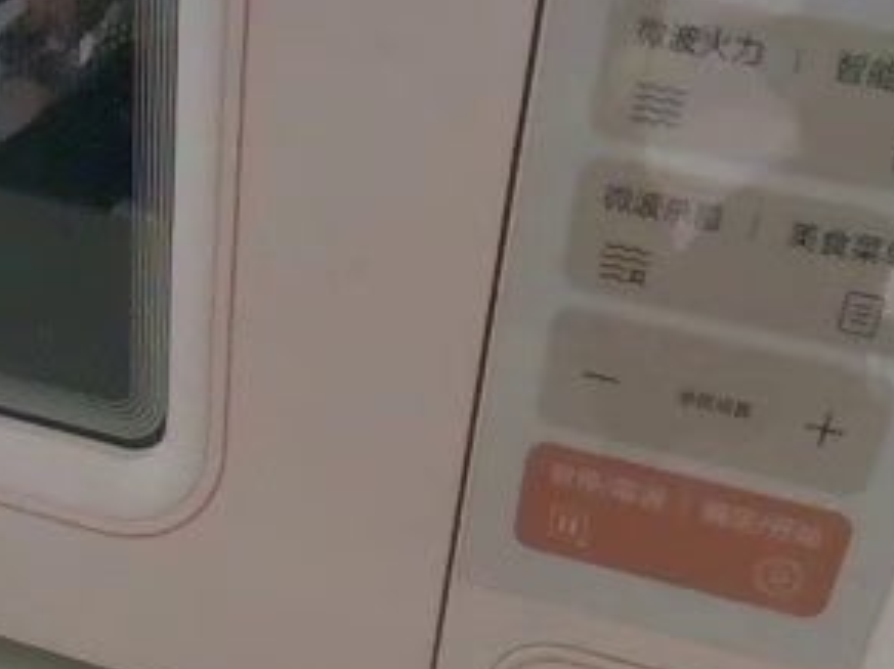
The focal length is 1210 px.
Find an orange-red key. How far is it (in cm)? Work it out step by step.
Pixel: (683, 529)
Endpoints: (525, 494), (841, 570)
Size in the image = sqrt((841 - 525)^2 + (570 - 494)^2) = 325 px
Real size: about 5.9 cm
Depth = focal length * real size / size in the image = 1210 * 5.9 / 325 = 22.0 cm
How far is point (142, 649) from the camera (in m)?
0.28
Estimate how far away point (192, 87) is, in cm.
21.6
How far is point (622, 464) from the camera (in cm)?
22.1
